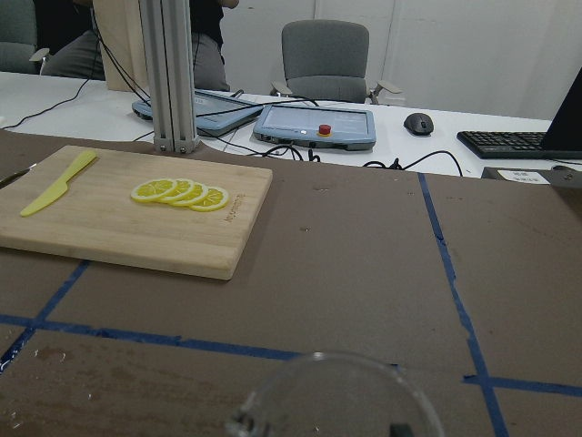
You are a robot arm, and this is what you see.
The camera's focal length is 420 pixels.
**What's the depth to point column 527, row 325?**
41.4 cm.

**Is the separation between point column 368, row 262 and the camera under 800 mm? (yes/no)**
Yes.

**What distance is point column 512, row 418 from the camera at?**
32.7 cm.

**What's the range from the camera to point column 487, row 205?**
61.3 cm.

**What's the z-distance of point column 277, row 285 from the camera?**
44.0 cm.

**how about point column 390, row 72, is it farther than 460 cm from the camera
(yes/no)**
No.

